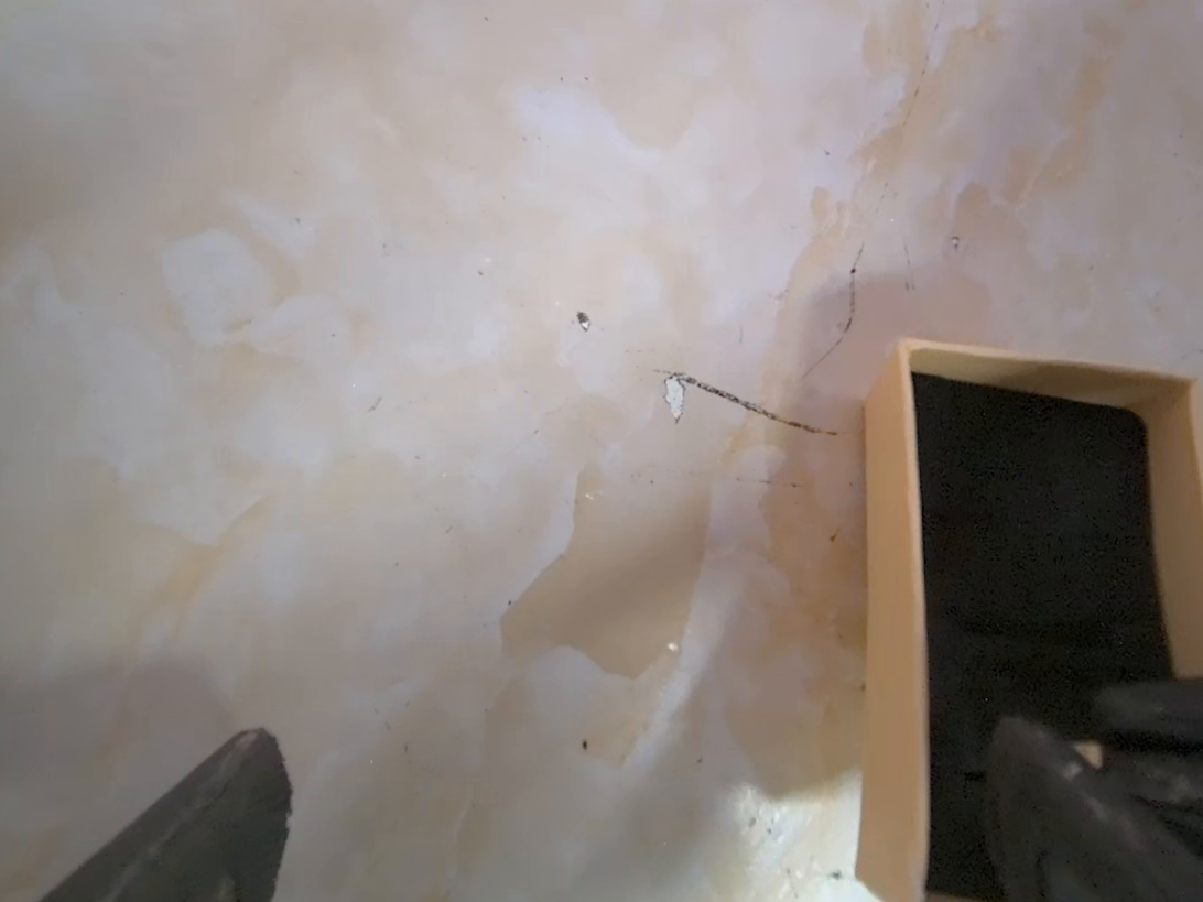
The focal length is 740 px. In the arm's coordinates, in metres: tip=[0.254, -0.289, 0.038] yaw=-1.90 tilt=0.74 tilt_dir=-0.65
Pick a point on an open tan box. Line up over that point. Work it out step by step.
Open tan box: at (890, 584)
Going straight down, the gripper lands at: (584, 722)
Offset right in the image ≈ 0.048 m
Offset up in the image ≈ 0.021 m
Image right, in the arm's axes = (cos(yaw), sin(yaw)) = (cos(-1.90), sin(-1.90)) = (-0.323, -0.946)
Image up, in the arm's axes = (-sin(yaw), cos(yaw)) = (0.946, -0.323)
Move = offset right × image right + offset up × image up = 0.048 × (-0.323, -0.946) + 0.021 × (0.946, -0.323) = (0.004, -0.052) m
Goal = tip + move = (0.254, -0.289) + (0.004, -0.052) = (0.258, -0.341) m
Distance to move = √(0.004² + (-0.052)²) = 0.052 m
Already lined up (within 0.02 m)? 0.052 ≥ 0.02, so no
